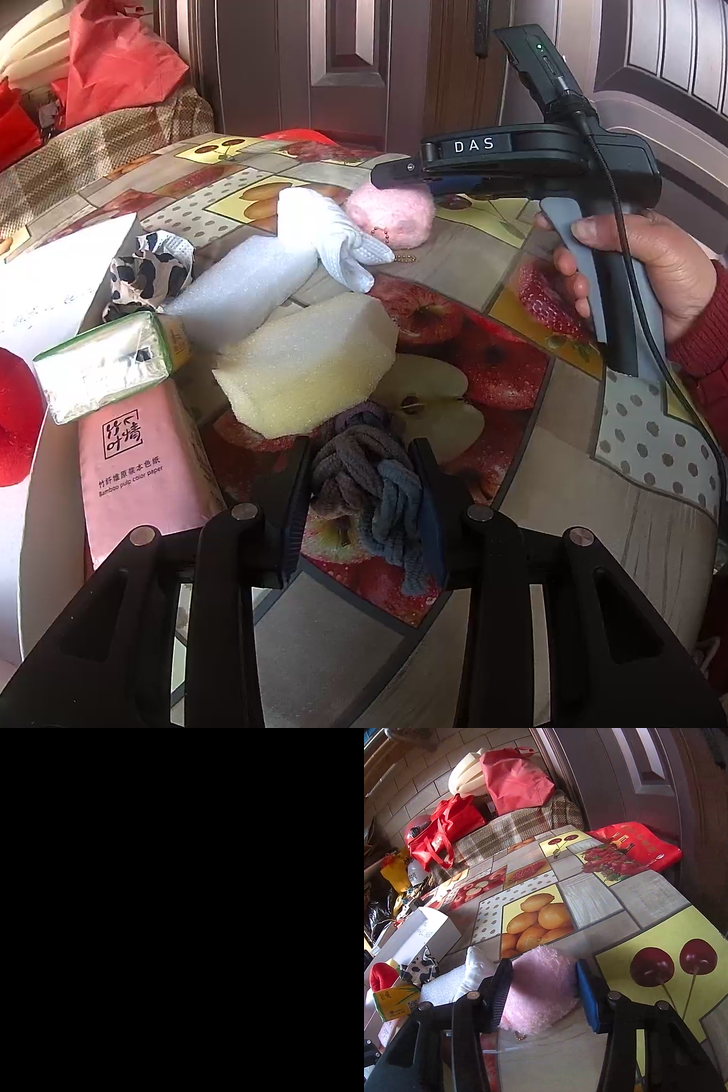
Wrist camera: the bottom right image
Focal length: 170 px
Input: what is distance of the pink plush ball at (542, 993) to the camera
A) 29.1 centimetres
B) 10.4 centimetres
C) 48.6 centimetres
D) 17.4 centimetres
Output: B) 10.4 centimetres
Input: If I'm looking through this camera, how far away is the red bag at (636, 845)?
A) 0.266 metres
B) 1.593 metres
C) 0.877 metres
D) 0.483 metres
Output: D) 0.483 metres
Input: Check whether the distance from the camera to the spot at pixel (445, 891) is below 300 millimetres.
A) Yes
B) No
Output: B) No
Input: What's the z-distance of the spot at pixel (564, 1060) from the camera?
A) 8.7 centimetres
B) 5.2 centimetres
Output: A) 8.7 centimetres
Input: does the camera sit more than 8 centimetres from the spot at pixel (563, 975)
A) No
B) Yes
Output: B) Yes
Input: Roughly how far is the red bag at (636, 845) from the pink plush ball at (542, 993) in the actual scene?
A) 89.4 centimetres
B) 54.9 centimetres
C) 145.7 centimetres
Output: B) 54.9 centimetres
